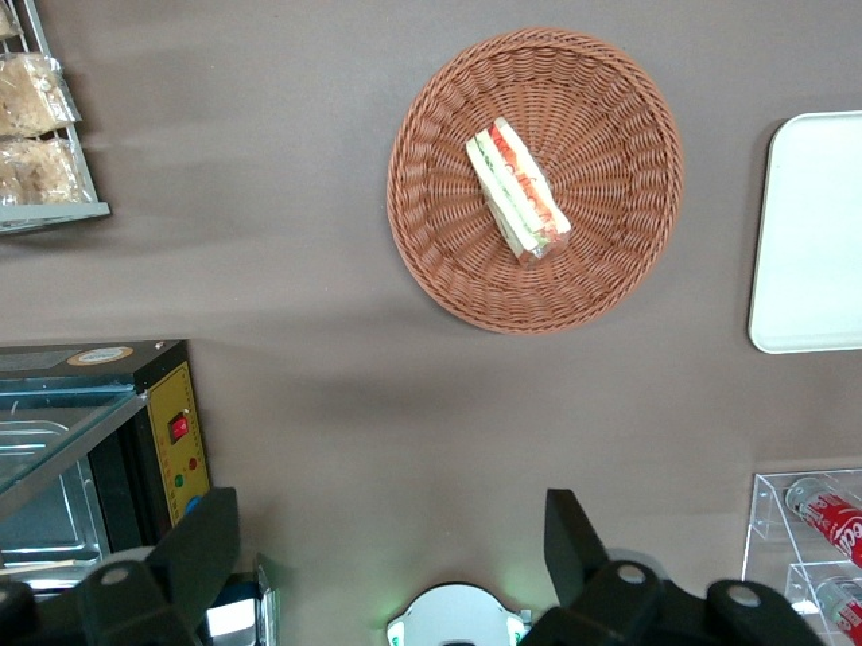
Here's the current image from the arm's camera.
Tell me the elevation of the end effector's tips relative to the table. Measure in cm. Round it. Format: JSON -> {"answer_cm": 45}
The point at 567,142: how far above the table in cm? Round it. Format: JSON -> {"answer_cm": 2}
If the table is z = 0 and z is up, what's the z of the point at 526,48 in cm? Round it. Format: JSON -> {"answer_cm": 5}
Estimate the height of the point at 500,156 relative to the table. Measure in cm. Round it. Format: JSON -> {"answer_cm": 6}
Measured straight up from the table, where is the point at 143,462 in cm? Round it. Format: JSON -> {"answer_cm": 13}
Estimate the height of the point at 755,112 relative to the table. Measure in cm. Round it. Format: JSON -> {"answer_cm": 0}
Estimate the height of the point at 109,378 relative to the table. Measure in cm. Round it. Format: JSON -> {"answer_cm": 13}
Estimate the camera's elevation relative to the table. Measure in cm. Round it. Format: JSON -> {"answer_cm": 59}
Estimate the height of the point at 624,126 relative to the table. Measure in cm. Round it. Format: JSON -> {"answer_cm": 2}
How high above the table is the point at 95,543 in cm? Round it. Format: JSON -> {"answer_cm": 12}
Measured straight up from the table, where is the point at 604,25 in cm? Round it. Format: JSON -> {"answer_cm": 0}
